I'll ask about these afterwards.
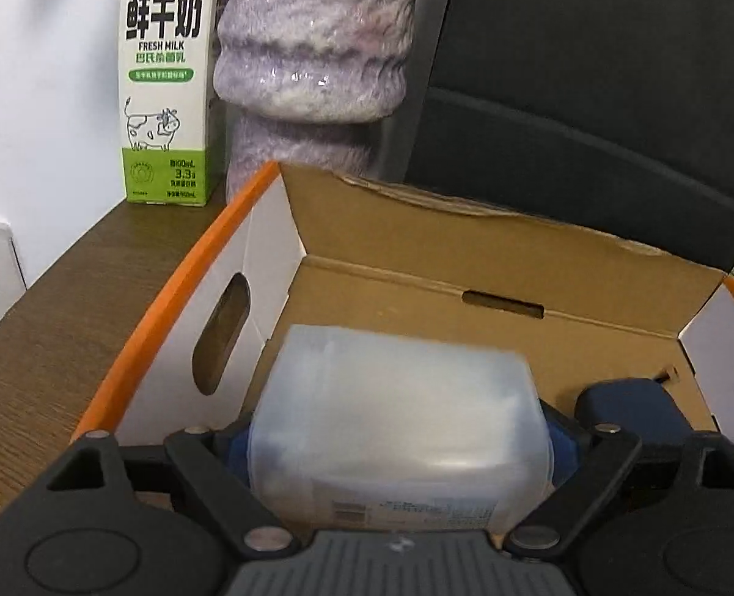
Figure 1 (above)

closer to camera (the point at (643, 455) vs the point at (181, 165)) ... the point at (643, 455)
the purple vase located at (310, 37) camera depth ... 8.7 in
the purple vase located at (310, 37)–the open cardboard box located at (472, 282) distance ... 7.3 in
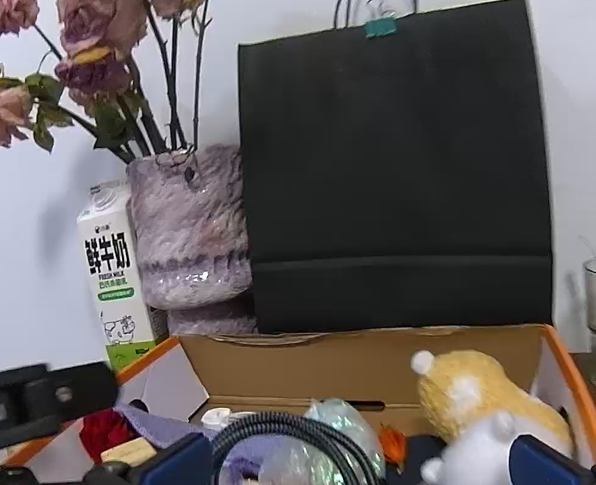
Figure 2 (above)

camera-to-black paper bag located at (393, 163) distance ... 13.9 in
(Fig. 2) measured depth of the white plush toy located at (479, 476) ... 6.2 in
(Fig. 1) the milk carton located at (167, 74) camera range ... 10.8 in
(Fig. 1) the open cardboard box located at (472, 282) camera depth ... 11.8 in
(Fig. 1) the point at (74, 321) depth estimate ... 9.2 in
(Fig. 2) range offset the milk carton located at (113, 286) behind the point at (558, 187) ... 3.6 in
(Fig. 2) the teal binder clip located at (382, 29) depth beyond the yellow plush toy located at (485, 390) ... 4.8 in
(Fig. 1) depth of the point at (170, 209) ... 13.3 in
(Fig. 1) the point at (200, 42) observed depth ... 10.4 in
